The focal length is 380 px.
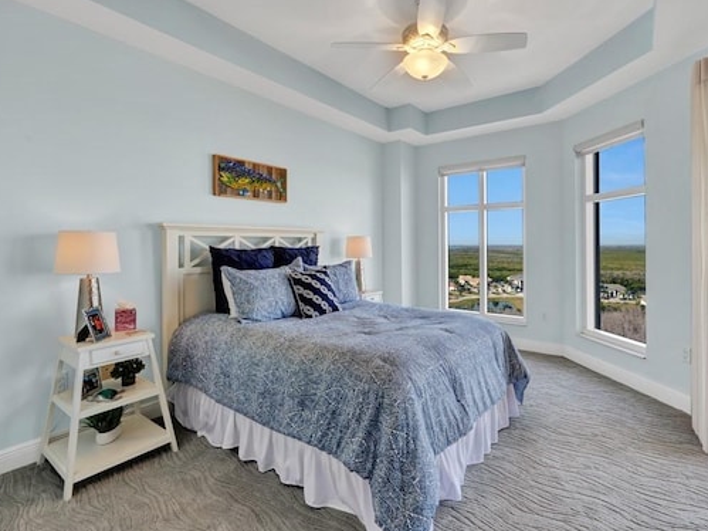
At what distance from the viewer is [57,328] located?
2.39m

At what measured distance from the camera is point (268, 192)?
357cm

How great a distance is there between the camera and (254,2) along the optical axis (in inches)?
99.8

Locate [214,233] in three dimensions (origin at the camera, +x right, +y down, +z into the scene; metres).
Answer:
(-1.10, -0.26, 3.09)

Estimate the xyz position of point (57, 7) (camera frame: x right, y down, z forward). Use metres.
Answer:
(-1.72, -1.50, 2.25)

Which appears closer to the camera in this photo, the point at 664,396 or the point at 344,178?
the point at 664,396

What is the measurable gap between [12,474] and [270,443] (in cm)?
141

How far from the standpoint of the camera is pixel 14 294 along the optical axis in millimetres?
2237

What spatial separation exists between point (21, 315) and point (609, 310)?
469 cm

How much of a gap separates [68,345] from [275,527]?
146 centimetres

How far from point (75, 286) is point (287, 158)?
2047 mm

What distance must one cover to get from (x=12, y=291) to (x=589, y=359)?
15.1 ft

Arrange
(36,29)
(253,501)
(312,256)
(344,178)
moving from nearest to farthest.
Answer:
(253,501)
(36,29)
(312,256)
(344,178)

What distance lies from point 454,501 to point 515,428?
3.10ft

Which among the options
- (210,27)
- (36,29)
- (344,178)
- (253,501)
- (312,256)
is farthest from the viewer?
(344,178)

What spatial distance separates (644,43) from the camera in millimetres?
2525

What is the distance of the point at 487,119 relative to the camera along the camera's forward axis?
4.15 m

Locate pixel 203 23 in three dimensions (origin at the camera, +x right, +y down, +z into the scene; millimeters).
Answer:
(-1054, -1720, 2675)

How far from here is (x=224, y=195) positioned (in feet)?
10.6

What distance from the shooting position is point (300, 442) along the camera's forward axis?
6.40 ft

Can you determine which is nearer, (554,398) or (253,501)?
(253,501)

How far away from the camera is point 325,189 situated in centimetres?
416

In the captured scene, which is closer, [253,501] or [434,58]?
[253,501]
